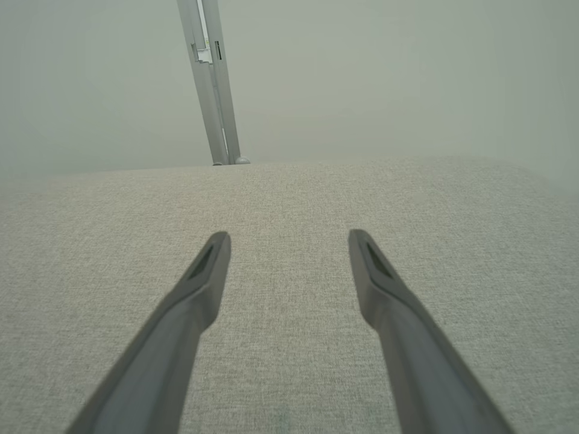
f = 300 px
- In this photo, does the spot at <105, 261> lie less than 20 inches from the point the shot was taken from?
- yes
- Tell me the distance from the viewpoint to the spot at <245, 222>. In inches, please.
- approx. 11.6 inches
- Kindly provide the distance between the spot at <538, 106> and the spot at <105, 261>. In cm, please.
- approx. 87.4 centimeters
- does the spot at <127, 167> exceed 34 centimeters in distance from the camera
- yes
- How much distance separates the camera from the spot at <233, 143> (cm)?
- approx. 73.2 centimeters
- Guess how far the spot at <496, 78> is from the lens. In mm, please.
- approx. 636 millimeters
